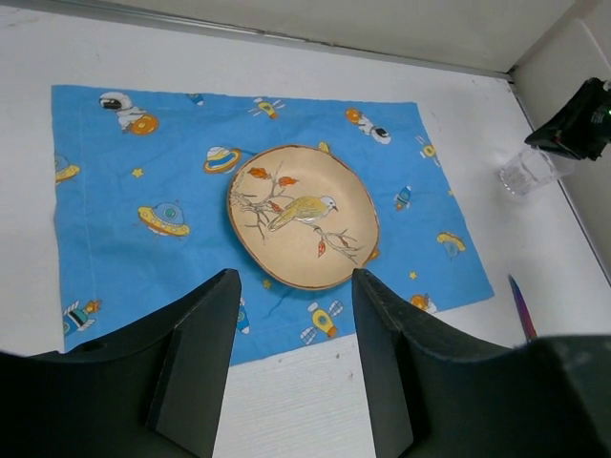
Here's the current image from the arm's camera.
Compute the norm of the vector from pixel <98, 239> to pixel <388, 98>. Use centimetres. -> 50.7 cm
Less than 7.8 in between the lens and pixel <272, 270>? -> no
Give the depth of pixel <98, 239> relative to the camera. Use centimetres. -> 38.5 cm
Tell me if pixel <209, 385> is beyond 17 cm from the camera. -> no
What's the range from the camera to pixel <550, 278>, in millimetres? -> 620 mm
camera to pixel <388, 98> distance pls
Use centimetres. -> 65.0 cm
